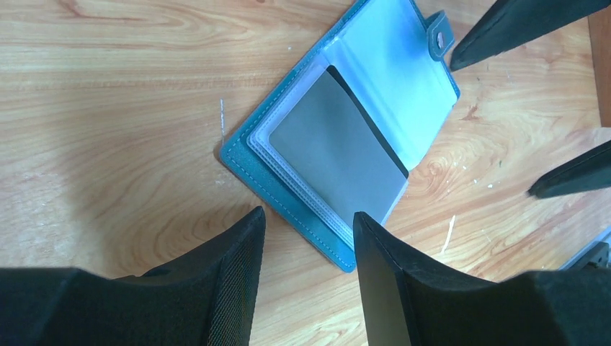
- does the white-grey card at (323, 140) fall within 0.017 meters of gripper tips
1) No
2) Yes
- 1)
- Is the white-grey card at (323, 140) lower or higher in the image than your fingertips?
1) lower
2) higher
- 2)
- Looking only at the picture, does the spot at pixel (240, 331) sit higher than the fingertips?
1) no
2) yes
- 1)
